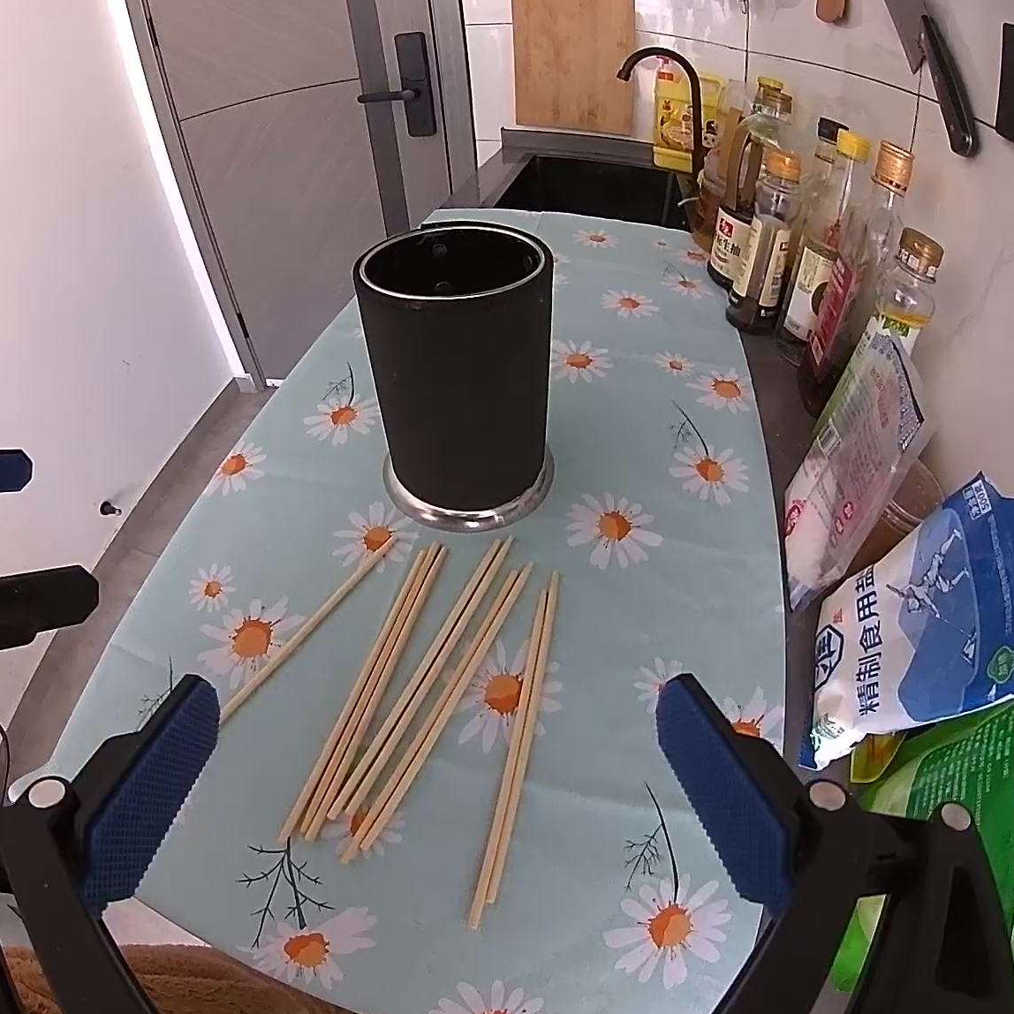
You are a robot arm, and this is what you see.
Would turning the camera left swing it toward or away from the black tap?
away from
If the photo were rotated a quarter turn clockwise, would the black tap end up nearer the bottom or top?
bottom
